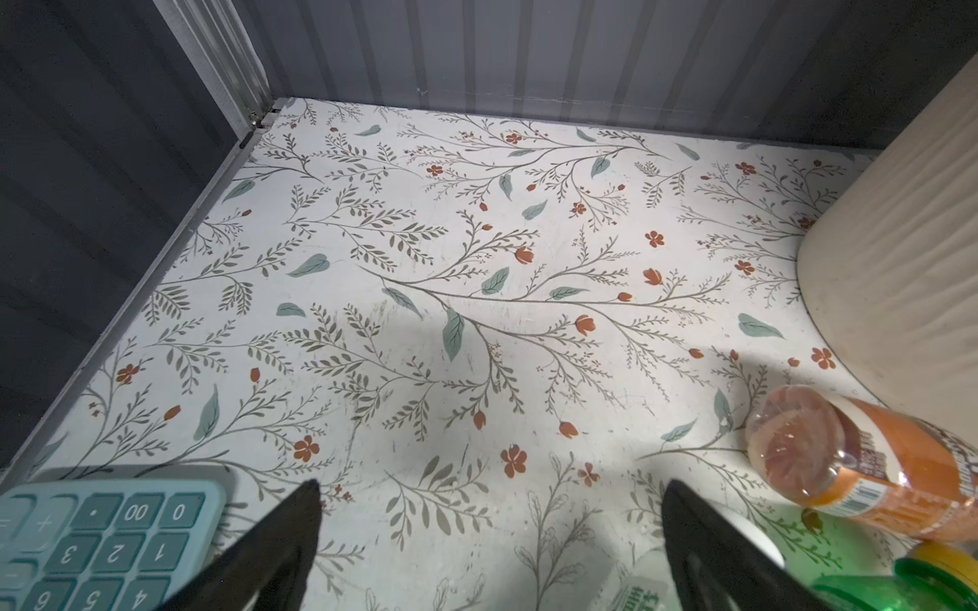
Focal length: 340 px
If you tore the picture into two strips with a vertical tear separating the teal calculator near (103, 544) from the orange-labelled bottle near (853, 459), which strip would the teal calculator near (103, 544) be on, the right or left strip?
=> Left
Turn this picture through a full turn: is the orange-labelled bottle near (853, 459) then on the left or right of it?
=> Right
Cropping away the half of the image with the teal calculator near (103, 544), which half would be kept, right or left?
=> Right
